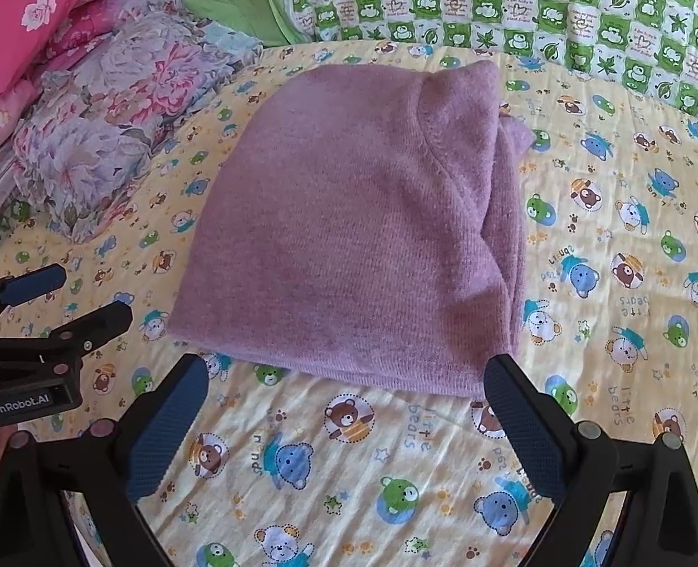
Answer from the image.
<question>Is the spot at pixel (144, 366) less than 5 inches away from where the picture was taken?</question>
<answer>No</answer>
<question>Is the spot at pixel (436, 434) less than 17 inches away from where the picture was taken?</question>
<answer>Yes</answer>
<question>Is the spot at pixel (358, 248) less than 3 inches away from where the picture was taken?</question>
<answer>No</answer>
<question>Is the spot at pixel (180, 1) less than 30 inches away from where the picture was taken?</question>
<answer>Yes</answer>
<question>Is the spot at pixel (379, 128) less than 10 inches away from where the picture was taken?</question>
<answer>Yes</answer>
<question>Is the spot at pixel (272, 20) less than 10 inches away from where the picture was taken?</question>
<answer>No</answer>
